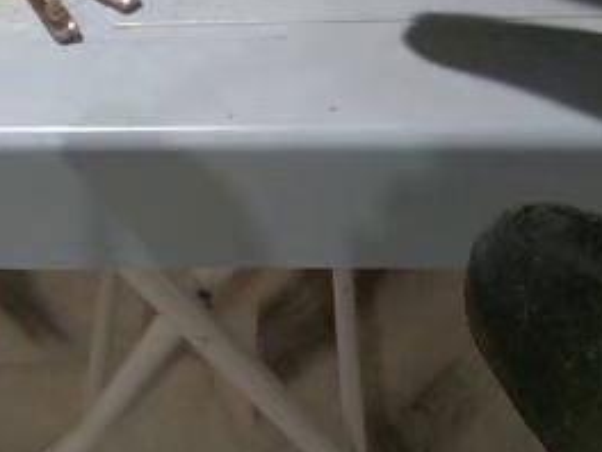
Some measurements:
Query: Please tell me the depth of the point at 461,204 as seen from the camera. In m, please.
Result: 0.180 m
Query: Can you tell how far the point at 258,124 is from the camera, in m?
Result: 0.175 m
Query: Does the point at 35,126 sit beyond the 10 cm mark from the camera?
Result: Yes
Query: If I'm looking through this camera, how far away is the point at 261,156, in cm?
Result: 17.3 cm
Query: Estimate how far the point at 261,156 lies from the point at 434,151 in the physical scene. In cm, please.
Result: 3.1 cm
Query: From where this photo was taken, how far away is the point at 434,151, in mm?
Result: 174 mm
